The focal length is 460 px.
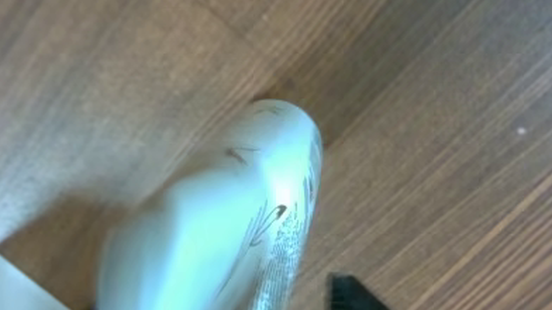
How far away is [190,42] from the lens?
0.793 feet

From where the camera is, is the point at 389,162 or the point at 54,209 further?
the point at 54,209

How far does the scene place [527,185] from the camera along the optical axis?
243mm

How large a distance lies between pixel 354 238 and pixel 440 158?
63 mm

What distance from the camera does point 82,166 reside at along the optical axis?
0.266 metres

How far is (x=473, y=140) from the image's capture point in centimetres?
24.0

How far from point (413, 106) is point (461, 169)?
0.042 m

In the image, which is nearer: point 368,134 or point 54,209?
point 368,134

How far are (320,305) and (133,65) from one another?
174 mm

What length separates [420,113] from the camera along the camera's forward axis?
0.239 meters

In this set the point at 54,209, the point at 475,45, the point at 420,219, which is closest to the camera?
the point at 475,45

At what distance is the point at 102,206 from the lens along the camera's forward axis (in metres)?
0.271

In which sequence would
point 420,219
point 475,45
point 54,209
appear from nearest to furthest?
point 475,45
point 420,219
point 54,209

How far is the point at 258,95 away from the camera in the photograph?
0.806 ft

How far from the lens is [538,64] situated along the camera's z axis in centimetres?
22.8

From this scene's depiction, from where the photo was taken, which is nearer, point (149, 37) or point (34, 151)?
point (149, 37)

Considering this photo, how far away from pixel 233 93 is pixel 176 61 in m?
0.036

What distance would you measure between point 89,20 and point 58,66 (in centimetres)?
3.3

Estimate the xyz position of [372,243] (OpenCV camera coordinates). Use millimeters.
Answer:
(53, 48, 259)

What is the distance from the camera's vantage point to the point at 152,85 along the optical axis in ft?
0.819

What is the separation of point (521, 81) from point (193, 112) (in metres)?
0.169

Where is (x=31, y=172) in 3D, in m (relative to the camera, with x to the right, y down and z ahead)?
(-0.149, 0.011, 0.271)

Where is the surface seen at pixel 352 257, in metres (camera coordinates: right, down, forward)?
(0.043, 0.057, 0.262)
